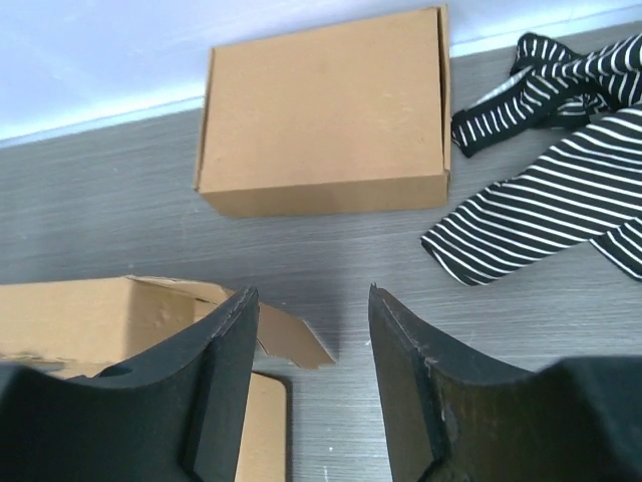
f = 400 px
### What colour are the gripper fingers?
Black

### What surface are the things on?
A grey, wood-grain surface

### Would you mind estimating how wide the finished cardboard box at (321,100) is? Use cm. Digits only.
26.5

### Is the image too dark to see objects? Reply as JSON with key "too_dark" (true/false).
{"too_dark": false}

